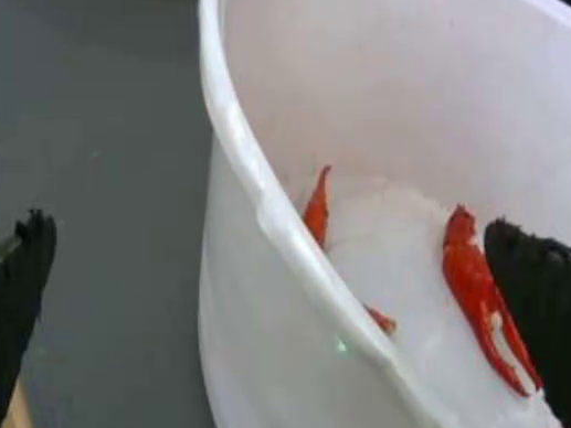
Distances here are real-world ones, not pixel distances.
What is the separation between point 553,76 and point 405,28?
0.068m

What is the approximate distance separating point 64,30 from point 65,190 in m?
0.103

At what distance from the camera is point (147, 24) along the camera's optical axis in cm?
33.3

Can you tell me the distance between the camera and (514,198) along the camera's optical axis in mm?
277

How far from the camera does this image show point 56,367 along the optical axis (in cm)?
18.4

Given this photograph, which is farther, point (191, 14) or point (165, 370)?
point (191, 14)

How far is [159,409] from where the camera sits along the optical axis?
0.621 feet

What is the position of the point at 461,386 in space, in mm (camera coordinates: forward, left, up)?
(238, -75, -56)

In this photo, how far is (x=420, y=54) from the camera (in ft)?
0.883

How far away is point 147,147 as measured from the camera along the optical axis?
10.53 inches

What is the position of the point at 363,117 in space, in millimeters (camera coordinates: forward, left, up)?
(278, -39, 37)

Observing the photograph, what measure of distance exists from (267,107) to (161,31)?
5.10 inches

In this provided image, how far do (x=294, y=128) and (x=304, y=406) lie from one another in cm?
14.7

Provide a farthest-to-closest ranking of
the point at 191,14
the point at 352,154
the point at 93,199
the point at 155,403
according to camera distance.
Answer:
1. the point at 191,14
2. the point at 352,154
3. the point at 93,199
4. the point at 155,403

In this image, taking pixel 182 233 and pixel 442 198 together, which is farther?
pixel 442 198

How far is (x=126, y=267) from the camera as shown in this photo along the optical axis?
0.220 m

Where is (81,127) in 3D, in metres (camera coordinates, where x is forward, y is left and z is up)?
(0.259, 0.102, 0.033)

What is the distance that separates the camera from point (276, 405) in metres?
0.136

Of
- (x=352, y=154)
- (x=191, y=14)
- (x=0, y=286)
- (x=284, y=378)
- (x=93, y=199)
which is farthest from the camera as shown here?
(x=191, y=14)

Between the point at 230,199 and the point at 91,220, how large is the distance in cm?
11.9

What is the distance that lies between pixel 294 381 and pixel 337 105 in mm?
162

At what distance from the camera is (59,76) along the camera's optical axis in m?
0.275

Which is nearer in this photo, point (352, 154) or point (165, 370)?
point (165, 370)
